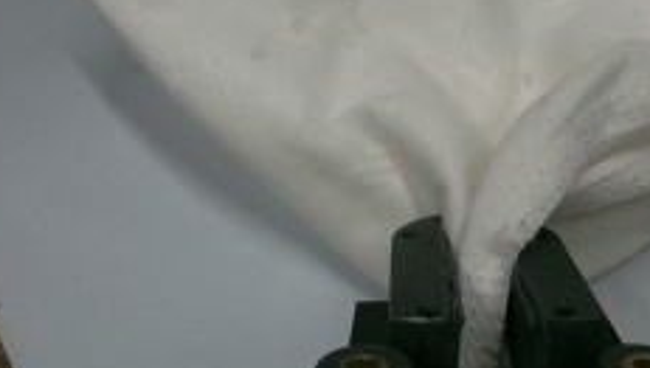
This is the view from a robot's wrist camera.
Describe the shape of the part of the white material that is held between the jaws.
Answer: a narrow, bunched-up strip
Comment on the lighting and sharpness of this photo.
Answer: The photo is dimly lit and somewhat blurry, with a soft shadow falling on the pale surface.
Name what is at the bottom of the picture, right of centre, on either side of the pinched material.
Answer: dark gripper jaws
Between the point seen at (485, 301) and the spot at pixel (15, 153), which is at greater depth?
Answer: the spot at pixel (15, 153)
